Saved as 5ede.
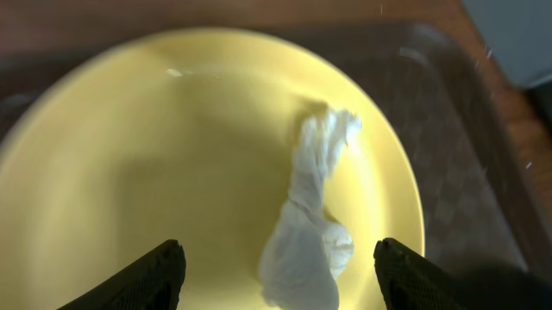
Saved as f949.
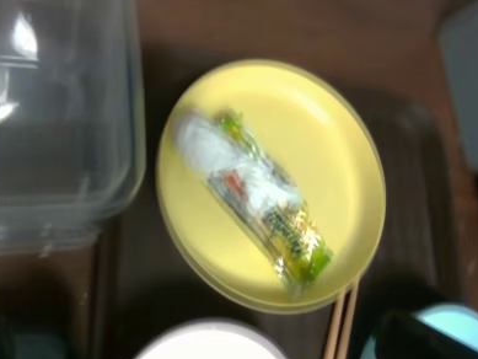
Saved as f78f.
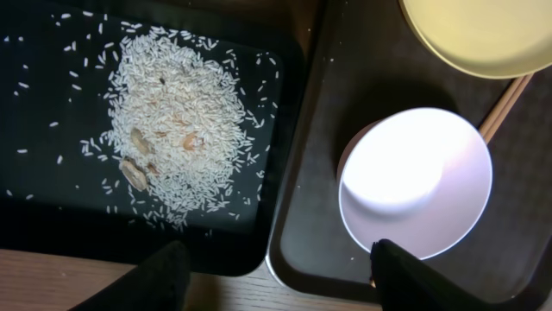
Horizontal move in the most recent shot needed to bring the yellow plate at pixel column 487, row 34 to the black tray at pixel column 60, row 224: left.
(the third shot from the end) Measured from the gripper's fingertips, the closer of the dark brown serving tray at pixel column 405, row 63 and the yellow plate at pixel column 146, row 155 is the yellow plate.
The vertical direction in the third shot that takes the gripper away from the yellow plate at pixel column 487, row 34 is down.
